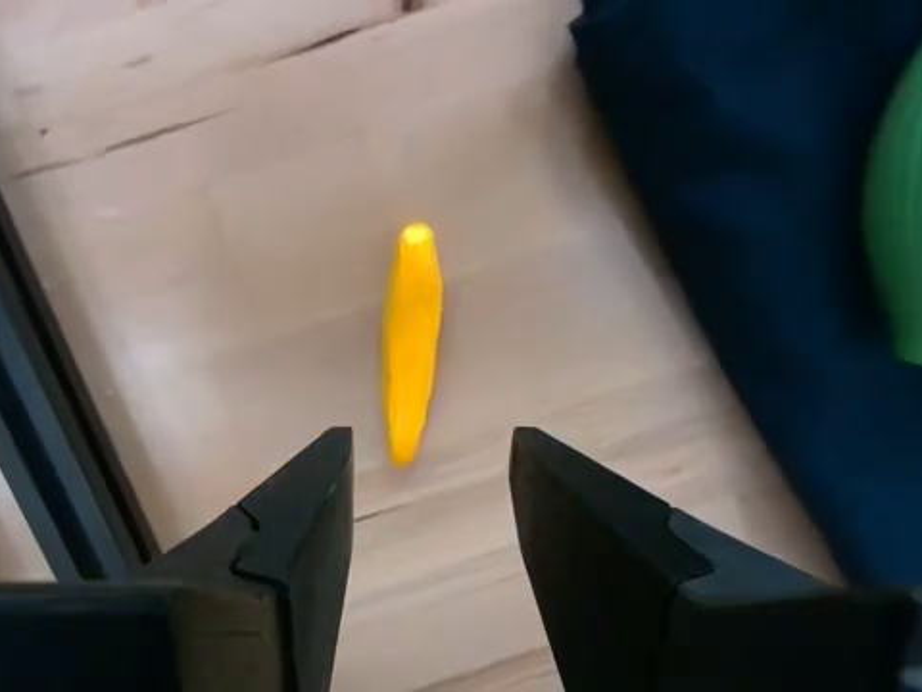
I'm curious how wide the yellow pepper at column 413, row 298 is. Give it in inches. 0.6 inches.
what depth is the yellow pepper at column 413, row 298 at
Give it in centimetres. 16.5 centimetres.
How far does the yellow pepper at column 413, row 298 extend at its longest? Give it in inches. 2.7 inches.
